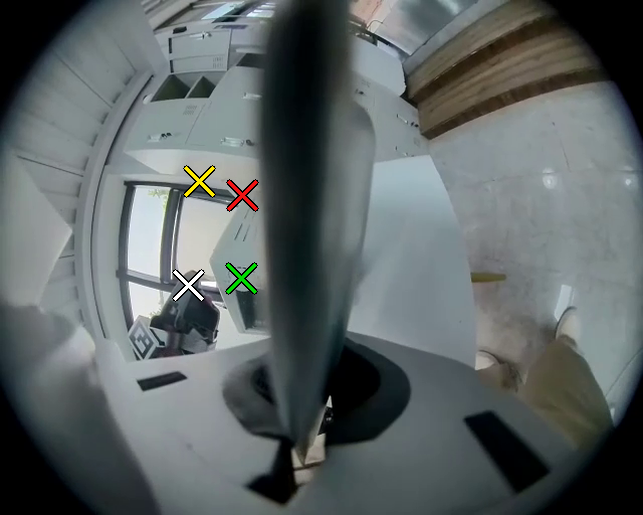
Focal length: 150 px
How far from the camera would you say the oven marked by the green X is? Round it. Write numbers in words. Twenty-three centimetres
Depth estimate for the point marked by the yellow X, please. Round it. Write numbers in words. Eighty-nine centimetres
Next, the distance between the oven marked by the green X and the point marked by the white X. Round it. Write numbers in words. Twelve centimetres
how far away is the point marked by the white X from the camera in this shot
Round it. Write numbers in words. Twenty-two centimetres
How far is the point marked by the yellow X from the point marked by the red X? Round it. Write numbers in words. Thirty-seven centimetres
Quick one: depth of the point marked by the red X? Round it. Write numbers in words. One hundred sixteen centimetres
